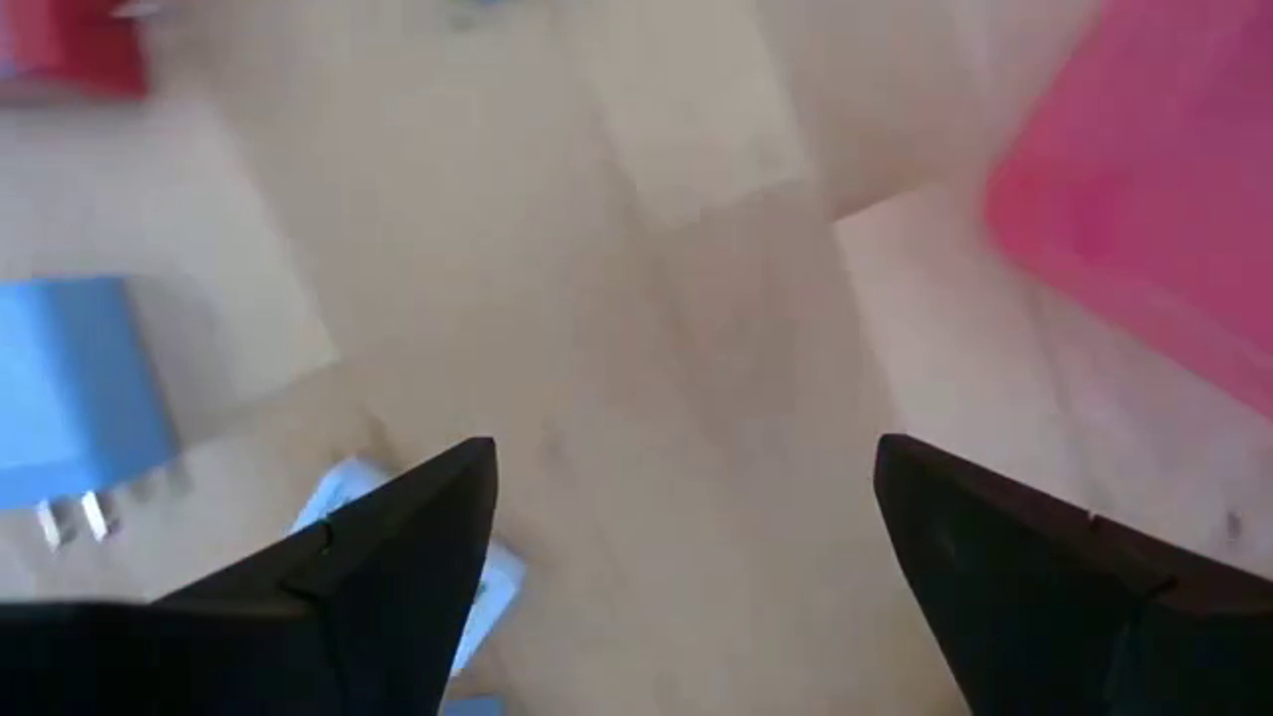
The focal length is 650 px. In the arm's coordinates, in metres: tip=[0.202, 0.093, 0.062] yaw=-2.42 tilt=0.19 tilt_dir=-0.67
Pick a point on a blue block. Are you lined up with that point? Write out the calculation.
Blue block: pixel (70, 406)
Going straight down, the gripper lands at: (680, 372)
Offset right in the picture ≈ -0.153 m
Offset up in the picture ≈ -0.005 m
Picture right, in the arm's axes = (cos(yaw), sin(yaw)) = (cos(-2.42), sin(-2.42)) = (-0.751, -0.661)
Picture up, in the arm's axes = (-sin(yaw), cos(yaw)) = (0.661, -0.751)
Move = offset right × picture right + offset up × picture up = -0.153 × (-0.751, -0.661) + (-0.005) × (0.661, -0.751) = (0.112, 0.105) m
New position = tip + move = (0.202, 0.093) + (0.112, 0.105) = (0.314, 0.198) m
Length of the move = √(0.112² + 0.105²) = 0.154 m
Lined up (within 0.02 m)? 0.154 ≥ 0.02, so no
